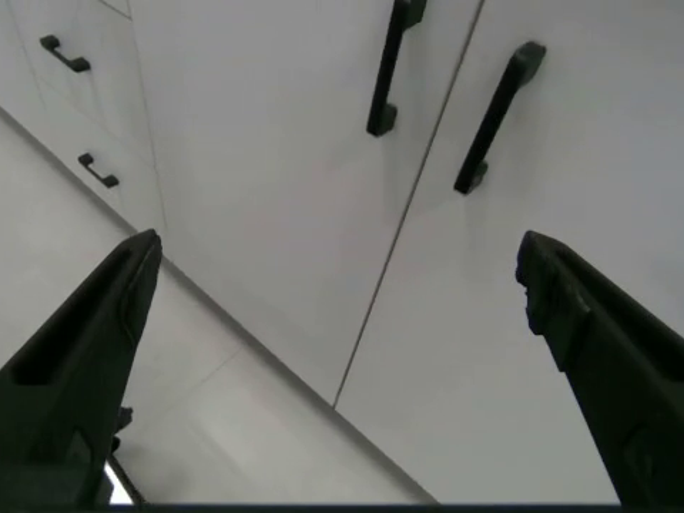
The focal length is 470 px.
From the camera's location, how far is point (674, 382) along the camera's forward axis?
8.2cm

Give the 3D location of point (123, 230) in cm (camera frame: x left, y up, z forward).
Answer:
(48.1, 5.7, 98.0)

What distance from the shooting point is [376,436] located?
660 mm

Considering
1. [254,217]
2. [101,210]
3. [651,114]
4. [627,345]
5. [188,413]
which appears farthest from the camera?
[101,210]

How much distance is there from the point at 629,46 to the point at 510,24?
0.061 metres

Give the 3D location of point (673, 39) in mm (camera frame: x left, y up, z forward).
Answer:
(-150, 99, 222)

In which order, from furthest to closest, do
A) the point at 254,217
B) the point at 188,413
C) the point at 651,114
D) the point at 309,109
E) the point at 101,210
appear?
the point at 101,210 → the point at 188,413 → the point at 254,217 → the point at 309,109 → the point at 651,114

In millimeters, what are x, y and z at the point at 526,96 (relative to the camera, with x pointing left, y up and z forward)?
(-106, 93, 279)

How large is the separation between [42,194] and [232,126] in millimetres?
771

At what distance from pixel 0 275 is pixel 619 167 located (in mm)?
1028

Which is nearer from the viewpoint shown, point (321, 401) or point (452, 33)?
point (452, 33)

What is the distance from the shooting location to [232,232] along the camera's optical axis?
2.067ft

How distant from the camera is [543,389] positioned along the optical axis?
39.5 centimetres

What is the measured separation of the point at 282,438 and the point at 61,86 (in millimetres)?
694

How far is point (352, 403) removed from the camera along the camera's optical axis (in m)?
0.657

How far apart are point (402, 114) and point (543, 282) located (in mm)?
257

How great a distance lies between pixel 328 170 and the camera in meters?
0.432

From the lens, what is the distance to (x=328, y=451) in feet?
2.464

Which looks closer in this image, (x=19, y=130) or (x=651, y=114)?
(x=651, y=114)

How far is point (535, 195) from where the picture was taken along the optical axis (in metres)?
0.308

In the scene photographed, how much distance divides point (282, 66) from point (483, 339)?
29.4 cm

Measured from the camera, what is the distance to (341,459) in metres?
0.746

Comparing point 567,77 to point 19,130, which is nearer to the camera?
point 567,77
